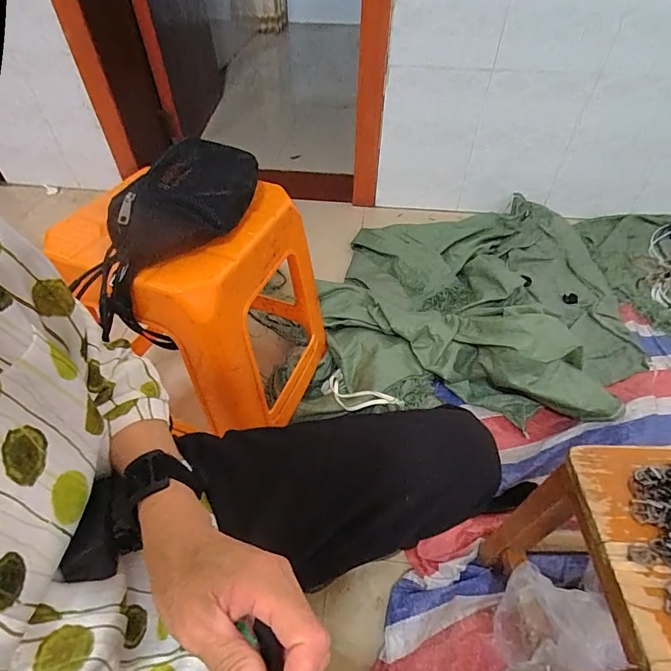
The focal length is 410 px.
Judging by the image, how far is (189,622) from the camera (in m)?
0.215

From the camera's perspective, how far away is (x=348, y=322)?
93.6 centimetres

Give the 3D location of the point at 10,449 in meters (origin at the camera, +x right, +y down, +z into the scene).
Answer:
(-0.190, 0.067, 0.239)

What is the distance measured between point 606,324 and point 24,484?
3.975 feet

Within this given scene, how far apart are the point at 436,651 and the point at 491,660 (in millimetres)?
83

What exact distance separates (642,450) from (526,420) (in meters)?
0.455

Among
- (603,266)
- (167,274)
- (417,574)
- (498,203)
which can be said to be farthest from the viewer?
(498,203)

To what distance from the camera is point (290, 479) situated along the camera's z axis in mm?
408

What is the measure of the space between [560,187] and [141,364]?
154.4 cm

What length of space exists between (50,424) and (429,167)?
4.483 feet

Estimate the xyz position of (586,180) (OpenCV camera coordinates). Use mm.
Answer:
(867, -535, 1409)

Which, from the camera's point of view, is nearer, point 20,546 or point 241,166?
point 20,546

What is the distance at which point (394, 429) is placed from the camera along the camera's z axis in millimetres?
423

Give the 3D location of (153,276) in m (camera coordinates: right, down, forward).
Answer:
(-0.223, -0.072, 0.501)

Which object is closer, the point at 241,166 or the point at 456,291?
the point at 241,166

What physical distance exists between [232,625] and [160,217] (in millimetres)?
445

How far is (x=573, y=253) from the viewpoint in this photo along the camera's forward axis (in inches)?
51.85

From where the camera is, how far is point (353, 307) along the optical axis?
100.4 cm

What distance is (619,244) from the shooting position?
132.9 cm

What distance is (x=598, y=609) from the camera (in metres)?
0.540

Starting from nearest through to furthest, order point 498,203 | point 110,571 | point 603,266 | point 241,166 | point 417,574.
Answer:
point 110,571 → point 241,166 → point 417,574 → point 603,266 → point 498,203

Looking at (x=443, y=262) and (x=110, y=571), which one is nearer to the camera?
(x=110, y=571)

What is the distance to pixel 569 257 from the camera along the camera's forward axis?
1.301 m
